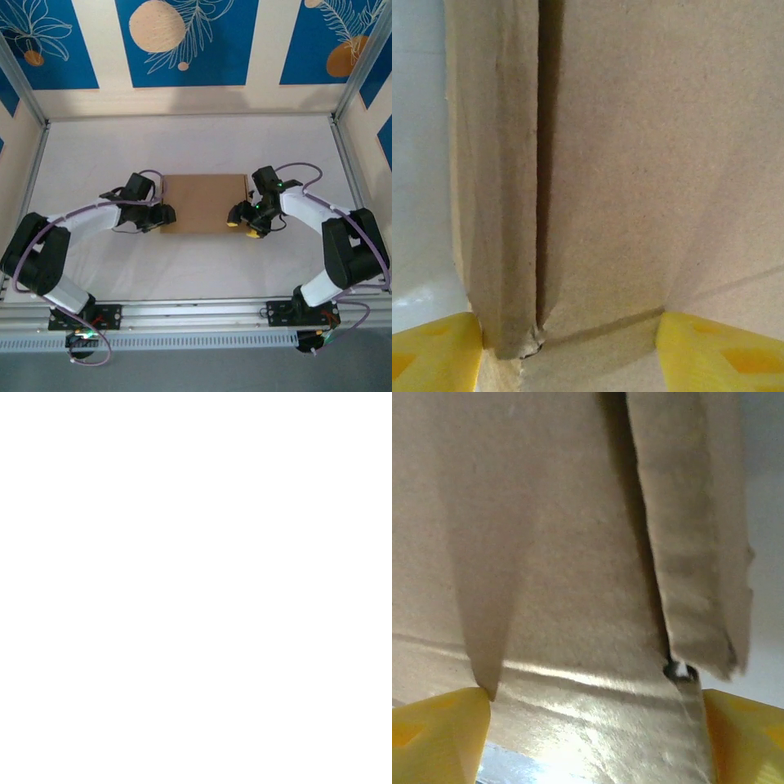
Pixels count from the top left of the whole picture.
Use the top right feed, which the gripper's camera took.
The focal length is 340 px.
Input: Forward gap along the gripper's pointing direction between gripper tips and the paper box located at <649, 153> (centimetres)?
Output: 1.1 cm
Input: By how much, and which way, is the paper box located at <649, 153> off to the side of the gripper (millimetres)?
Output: 19 mm right
